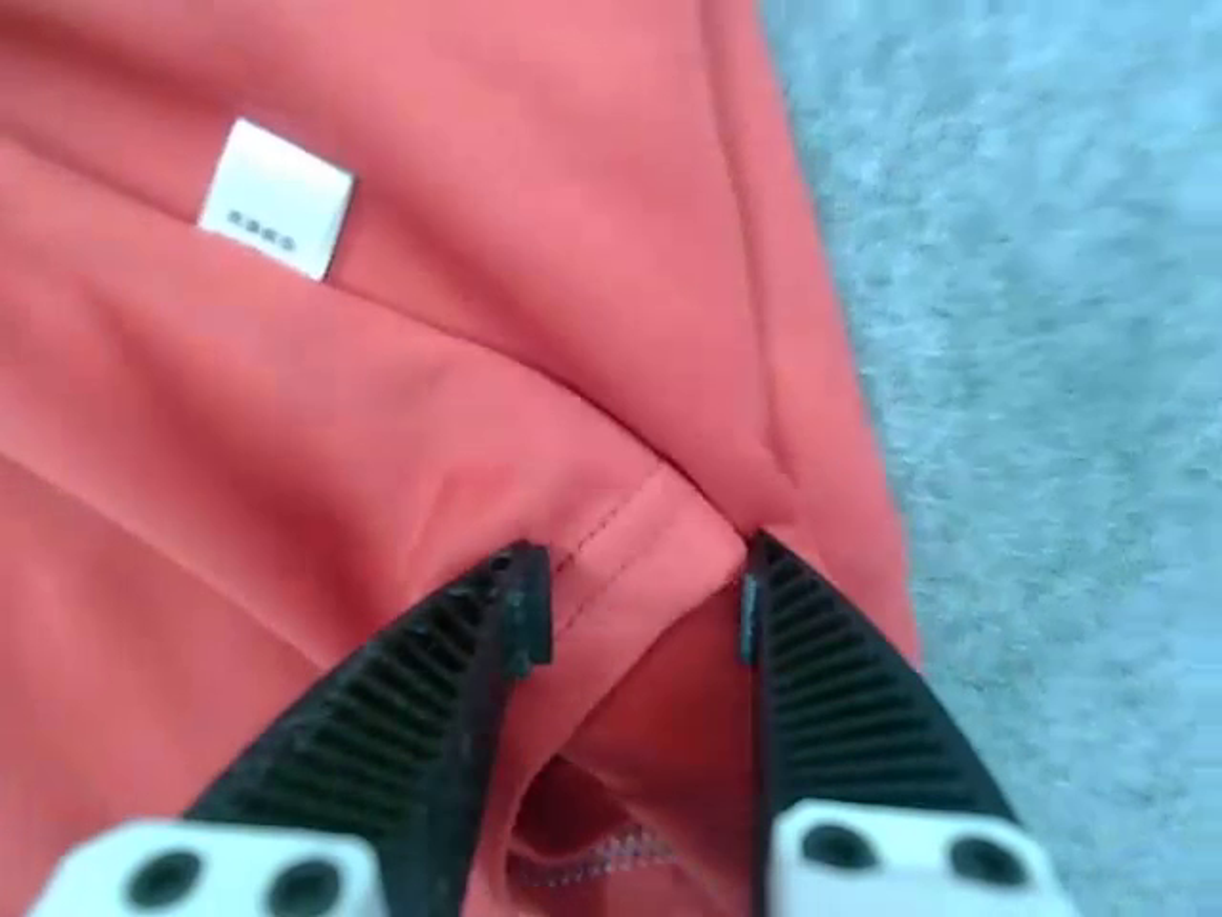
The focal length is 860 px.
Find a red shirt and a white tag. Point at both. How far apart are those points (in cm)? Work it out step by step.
Red shirt: at (384, 423), depth ≈ 13.2 cm
White tag: at (277, 197), depth ≈ 12.4 cm
Gap in the image plane ≈ 3.4 cm
Depth gap = 13.2 − 12.4 = 0.8 cm
Straight-line distance = √(gap in the image plane² + depth gap²) = √(3.4² + 0.8²) = 3.5 cm
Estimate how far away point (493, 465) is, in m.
0.13
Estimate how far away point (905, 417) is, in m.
0.14
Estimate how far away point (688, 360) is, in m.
0.13
